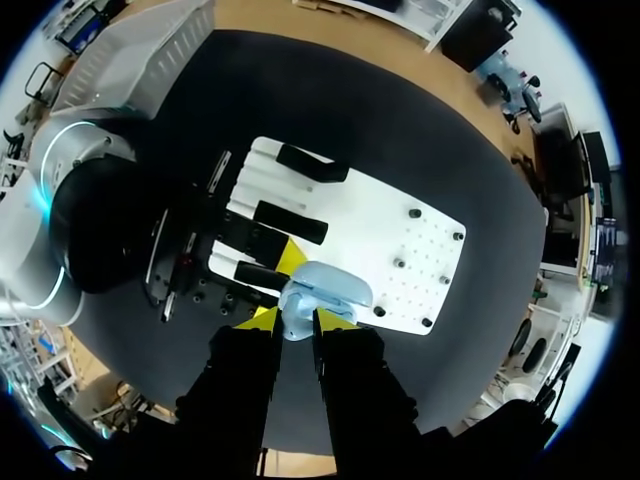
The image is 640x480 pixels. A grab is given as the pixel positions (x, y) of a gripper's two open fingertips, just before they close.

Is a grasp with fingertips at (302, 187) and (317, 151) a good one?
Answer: Yes

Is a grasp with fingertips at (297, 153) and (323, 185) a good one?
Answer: No

